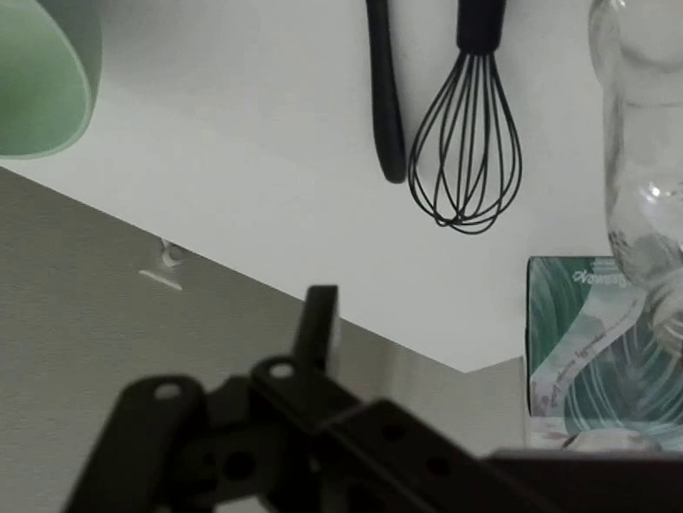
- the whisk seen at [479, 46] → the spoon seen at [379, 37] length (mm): 51
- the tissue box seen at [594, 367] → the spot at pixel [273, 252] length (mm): 269
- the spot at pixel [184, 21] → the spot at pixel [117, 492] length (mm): 315
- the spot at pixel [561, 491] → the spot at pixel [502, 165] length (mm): 318
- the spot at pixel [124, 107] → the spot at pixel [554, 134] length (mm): 271
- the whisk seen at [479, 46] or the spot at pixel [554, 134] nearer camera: whisk seen at [479, 46]
